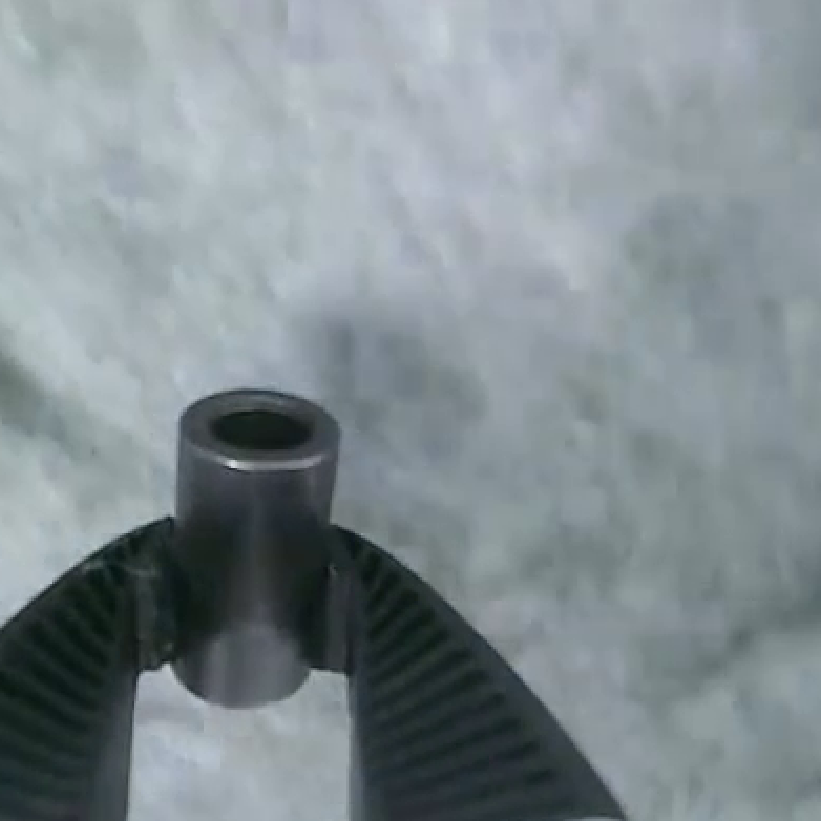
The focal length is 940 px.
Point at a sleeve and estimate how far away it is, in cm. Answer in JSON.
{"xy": [257, 473], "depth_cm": 10.6}
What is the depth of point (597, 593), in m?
0.148
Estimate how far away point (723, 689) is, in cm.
15.2
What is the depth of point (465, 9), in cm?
12.9
